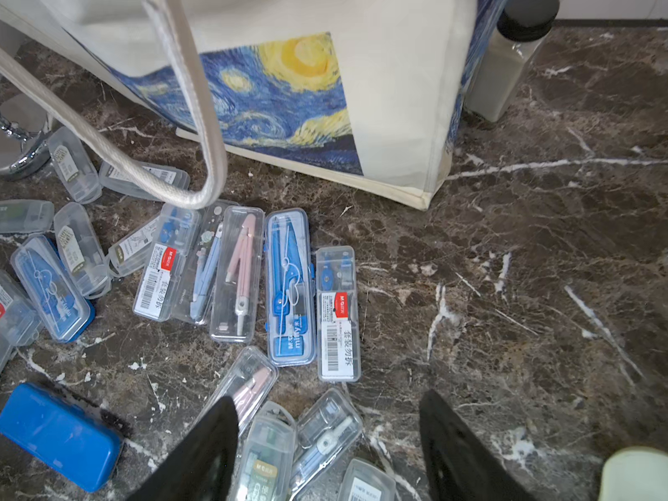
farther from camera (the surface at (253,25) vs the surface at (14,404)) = The surface at (14,404).
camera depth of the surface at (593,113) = 31 centimeters.
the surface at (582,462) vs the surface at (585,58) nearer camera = The surface at (582,462).
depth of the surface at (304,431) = 26 centimeters.
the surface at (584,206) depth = 29 centimeters.
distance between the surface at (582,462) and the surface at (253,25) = 38 centimeters.
